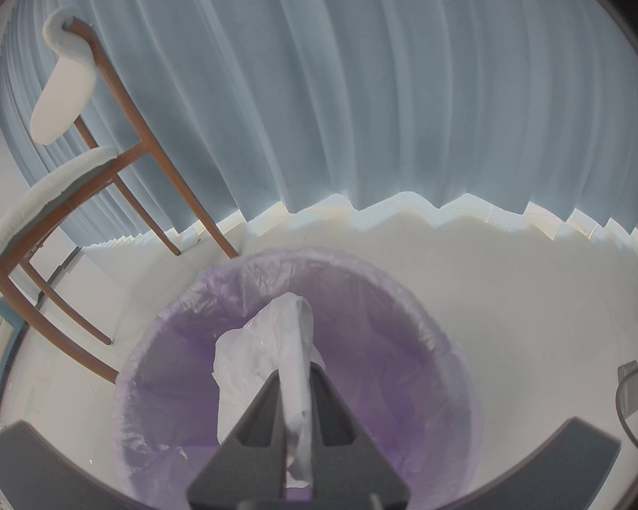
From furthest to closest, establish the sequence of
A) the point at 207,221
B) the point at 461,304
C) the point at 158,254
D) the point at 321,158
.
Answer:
the point at 158,254, the point at 321,158, the point at 207,221, the point at 461,304

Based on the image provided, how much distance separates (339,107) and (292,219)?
367 millimetres

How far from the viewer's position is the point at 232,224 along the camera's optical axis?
72.1 centimetres

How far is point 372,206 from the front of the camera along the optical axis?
59.6 cm

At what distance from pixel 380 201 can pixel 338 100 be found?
28.5 centimetres

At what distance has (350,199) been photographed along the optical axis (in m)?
0.549

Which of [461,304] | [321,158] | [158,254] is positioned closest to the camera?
[461,304]

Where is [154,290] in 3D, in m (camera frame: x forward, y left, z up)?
(0.564, 0.587, -0.122)

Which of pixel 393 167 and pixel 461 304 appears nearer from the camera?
pixel 461 304

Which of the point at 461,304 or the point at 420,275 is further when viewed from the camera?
the point at 420,275

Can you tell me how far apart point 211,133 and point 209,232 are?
0.280m

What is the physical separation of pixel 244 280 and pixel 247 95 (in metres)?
0.437

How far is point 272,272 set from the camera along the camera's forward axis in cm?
16.6

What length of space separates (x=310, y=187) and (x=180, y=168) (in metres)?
0.453

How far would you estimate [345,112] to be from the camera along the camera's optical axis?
361mm

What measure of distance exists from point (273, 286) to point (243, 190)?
52.6 centimetres

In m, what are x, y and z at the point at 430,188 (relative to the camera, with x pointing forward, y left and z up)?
(0.475, -0.292, 0.174)

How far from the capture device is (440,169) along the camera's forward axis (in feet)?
1.367

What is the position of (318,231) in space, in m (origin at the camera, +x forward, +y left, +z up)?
(0.571, 0.000, 0.067)

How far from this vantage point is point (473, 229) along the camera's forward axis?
442mm

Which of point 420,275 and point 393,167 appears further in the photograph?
point 393,167

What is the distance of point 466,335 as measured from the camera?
284 mm

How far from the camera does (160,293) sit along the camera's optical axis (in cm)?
54.6
